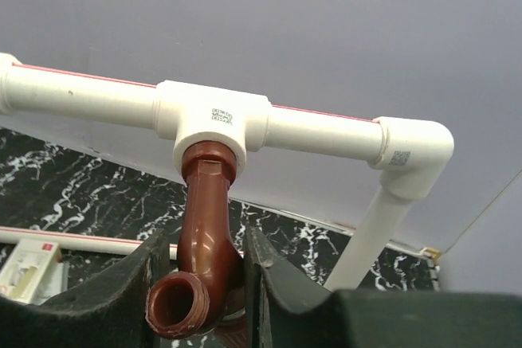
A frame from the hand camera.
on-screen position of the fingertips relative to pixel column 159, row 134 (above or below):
below
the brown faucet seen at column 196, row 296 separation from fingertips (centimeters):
4.5
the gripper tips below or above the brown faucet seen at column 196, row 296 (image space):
above
